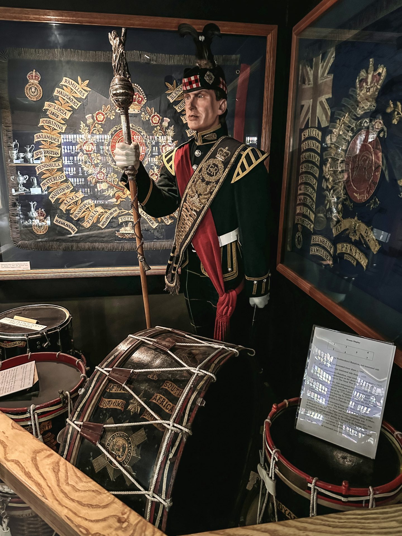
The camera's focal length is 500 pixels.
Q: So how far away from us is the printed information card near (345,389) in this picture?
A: 53 inches
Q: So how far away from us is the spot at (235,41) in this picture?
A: 77 inches
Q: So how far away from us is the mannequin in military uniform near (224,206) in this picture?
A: 68 inches
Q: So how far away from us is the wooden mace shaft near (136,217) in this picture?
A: 69 inches
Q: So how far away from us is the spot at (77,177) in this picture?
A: 81 inches
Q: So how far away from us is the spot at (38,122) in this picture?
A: 78 inches
